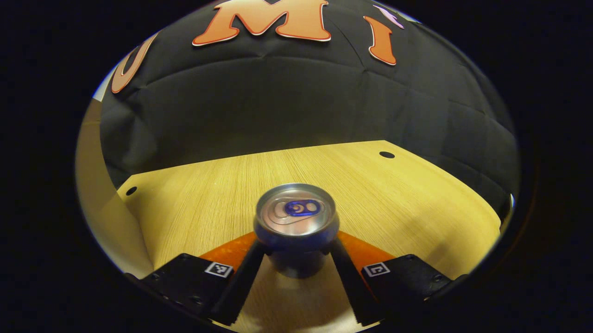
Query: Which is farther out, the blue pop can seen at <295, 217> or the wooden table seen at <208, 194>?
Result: The wooden table
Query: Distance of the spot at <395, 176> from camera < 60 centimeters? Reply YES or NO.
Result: YES
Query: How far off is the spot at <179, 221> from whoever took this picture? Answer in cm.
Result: 19.2 centimeters
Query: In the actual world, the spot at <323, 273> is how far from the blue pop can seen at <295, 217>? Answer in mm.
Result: 113 millimeters
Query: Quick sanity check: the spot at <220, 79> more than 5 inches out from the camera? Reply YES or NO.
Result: YES
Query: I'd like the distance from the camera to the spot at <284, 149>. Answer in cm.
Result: 45.8 centimeters
